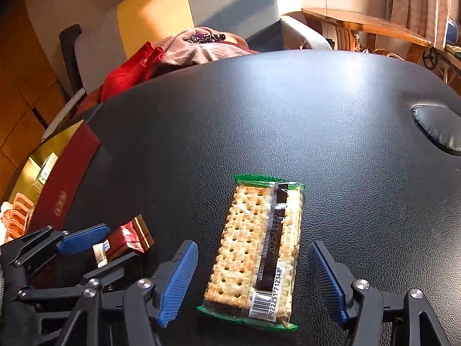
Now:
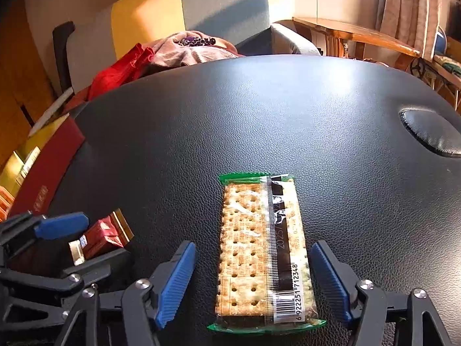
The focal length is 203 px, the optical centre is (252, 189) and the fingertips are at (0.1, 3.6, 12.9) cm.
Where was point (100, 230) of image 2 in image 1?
[122, 236]
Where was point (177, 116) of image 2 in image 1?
[190, 119]
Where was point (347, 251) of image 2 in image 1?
[352, 254]
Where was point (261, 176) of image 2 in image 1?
[270, 182]
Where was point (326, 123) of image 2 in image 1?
[336, 123]
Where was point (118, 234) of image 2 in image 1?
[139, 240]
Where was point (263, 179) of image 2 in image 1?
[271, 185]
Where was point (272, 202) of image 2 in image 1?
[274, 208]
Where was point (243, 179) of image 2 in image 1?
[254, 181]
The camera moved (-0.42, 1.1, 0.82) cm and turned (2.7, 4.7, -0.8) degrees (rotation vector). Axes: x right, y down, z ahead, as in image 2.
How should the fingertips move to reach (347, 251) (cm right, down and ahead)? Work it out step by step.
Same point in image 1: (352, 254)
Lens distortion: too large to triangulate
Depth ≈ 12.0 cm
Right of the camera ≈ 6.4 cm
Down from the camera ≈ 4.1 cm
From the fingertips = (right, down, depth) - fingertips = (6.4, 4.1, 12.0) - (0.1, 3.6, 12.9) = (6.3, 0.5, -0.9) cm
Between the fingers? no
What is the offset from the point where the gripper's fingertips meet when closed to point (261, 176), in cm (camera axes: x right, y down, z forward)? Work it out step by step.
Same point in image 1: (270, 182)
Lens distortion: small
Corrected for the turn = (270, 182) rotated by (-2.7, -4.7, 0.8) degrees = (253, 192)
Shift in y = 192 - 176 = 16 px
Pixels from centre = 192 - 189 = 3 px
Depth = (focal length * move down - pixels from centre * move ahead) / shift = (203 * 1.1 - 3 * 0.82) / 16 = (223.3 - 2.46) / 16 = 220.84 / 16 = 13.8 cm
Right of the camera = (x - centre x) * depth / focal length = (261 - 252) * 13.8 / 203 = 0.6 cm
Down from the camera = (y - centre y) * depth / focal length = (176 - 189) * 13.8 / 203 = -0.9 cm
From the fingertips = (right, down, depth) - fingertips = (0.6, -0.9, 13.8) - (0.1, 3.6, 12.9) = (0.5, -4.5, 0.9) cm
Between the fingers? no
